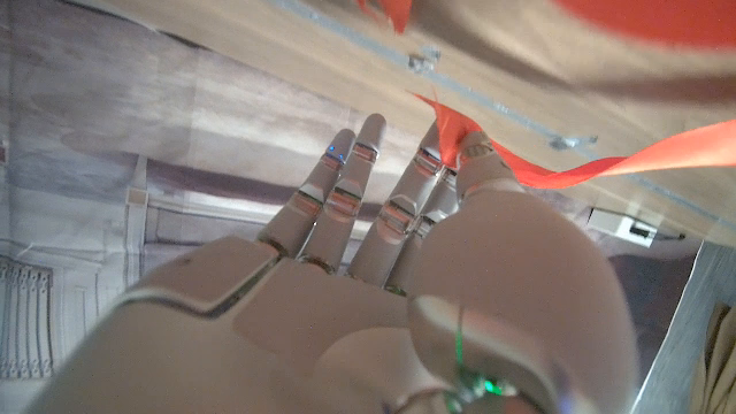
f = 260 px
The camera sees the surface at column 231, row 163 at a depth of 411 millimeters.
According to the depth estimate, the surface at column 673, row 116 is 151 millimeters from the camera.
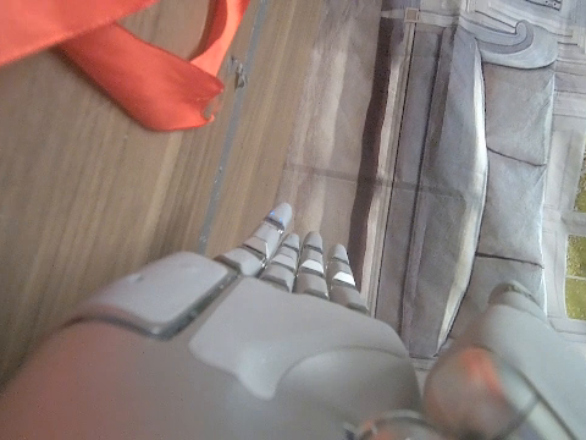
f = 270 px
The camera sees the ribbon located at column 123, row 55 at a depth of 132 millimeters.
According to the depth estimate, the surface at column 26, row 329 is 130 millimeters from the camera.
